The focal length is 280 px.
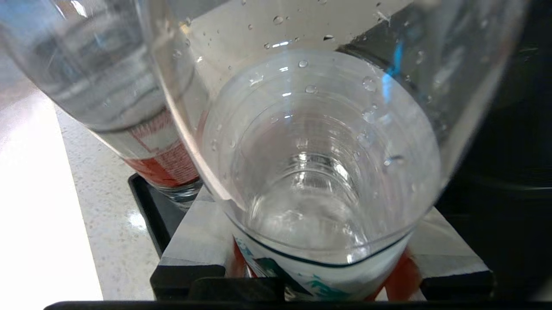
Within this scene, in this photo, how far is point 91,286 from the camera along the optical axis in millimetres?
251

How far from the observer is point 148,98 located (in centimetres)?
13.5

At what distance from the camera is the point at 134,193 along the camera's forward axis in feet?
0.89

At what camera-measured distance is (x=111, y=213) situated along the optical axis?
27.3cm

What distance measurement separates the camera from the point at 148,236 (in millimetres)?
251

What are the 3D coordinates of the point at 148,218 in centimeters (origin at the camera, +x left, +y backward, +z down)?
(11.6, -25.6, 5.5)

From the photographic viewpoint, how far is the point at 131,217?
0.872 ft

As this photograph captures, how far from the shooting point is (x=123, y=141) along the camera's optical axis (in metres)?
0.15

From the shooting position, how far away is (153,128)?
0.474 feet

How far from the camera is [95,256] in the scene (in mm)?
253
